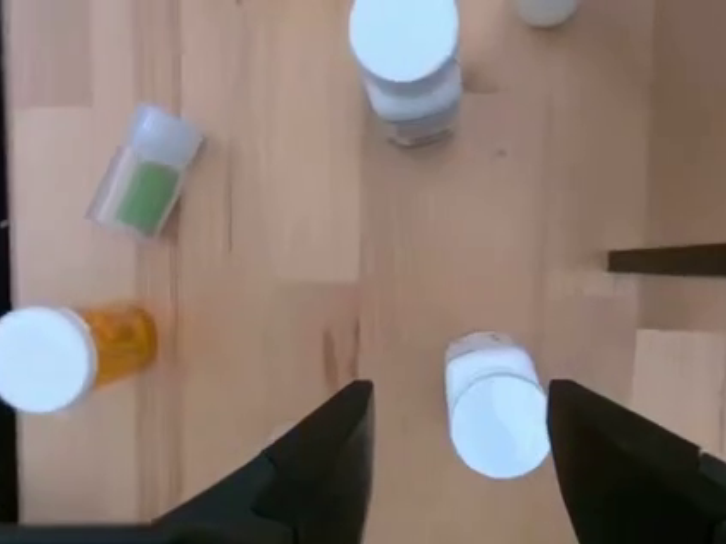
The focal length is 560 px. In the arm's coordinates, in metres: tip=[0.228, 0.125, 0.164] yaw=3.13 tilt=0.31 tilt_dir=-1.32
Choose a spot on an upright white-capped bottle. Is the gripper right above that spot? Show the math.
Upright white-capped bottle: at (496, 407)
Where the gripper would land: (461, 325)
Error right in the image ≈ 0.012 m
Error up in the image ≈ -0.023 m
Image right, in the arm's axes = (cos(yaw), sin(yaw)) = (cos(3.13), sin(3.13)) = (-1.000, 0.012)
Image up, in the arm's axes = (-sin(yaw), cos(yaw)) = (-0.012, -1.000)
Move = error right × image right + error up × image up = 0.012 × (-1.000, 0.012) + (-0.023) × (-0.012, -1.000) = (-0.012, 0.023) m
Target = tip + move = (0.228, 0.125) + (-0.012, 0.023) = (0.216, 0.148) m
Distance to move = √((-0.012)² + 0.023²) = 0.026 m
Lined up (within 0.02 m)? 0.026 ≥ 0.02, so no
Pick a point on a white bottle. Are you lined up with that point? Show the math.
White bottle: at (407, 62)
Where the gripper would land: (461, 325)
Error right in the image ≈ -0.019 m
Error up in the image ≈ 0.100 m
Image right, in the arm's axes = (cos(yaw), sin(yaw)) = (cos(3.13), sin(3.13)) = (-1.000, 0.012)
Image up, in the arm's axes = (-sin(yaw), cos(yaw)) = (-0.012, -1.000)
Move = error right × image right + error up × image up = -0.019 × (-1.000, 0.012) + 0.100 × (-0.012, -1.000) = (0.018, -0.100) m
Target = tip + move = (0.228, 0.125) + (0.018, -0.100) = (0.246, 0.025) m
Distance to move = √(0.018² + (-0.100)²) = 0.102 m
Lined up (within 0.02 m)? 0.102 ≥ 0.02, so no
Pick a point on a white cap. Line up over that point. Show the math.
White cap: at (59, 357)
Where the gripper would land: (461, 325)
Error right in the image ≈ -0.164 m
Error up in the image ≈ -0.008 m
Image right, in the arm's axes = (cos(yaw), sin(yaw)) = (cos(3.13), sin(3.13)) = (-1.000, 0.012)
Image up, in the arm's axes = (-sin(yaw), cos(yaw)) = (-0.012, -1.000)
Move = error right × image right + error up × image up = -0.164 × (-1.000, 0.012) + (-0.008) × (-0.012, -1.000) = (0.164, 0.006) m
Target = tip + move = (0.228, 0.125) + (0.164, 0.006) = (0.392, 0.131) m
Distance to move = √(0.164² + 0.006²) = 0.164 m
Already lined up (within 0.02 m)? 0.164 ≥ 0.02, so no
